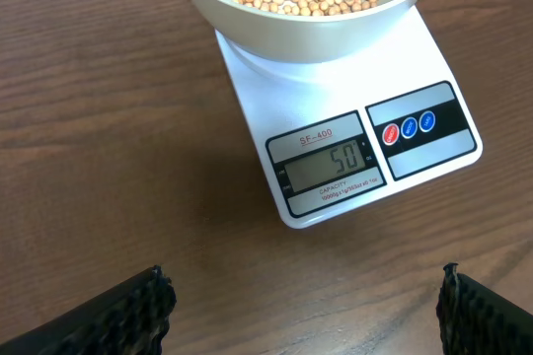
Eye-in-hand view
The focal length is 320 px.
Q1. In the image seen by the wrist camera, must the arm shift upward or downward to aim at the scale at (359, 119)?
A1. up

Q2. Does the scale at (359, 119) lie left or right of the jaws?
A2. right

Q3. how much further does the gripper need to advance to be level with the scale at (359, 119)
(Unit: centimeters) Number only.
A3. 14.5

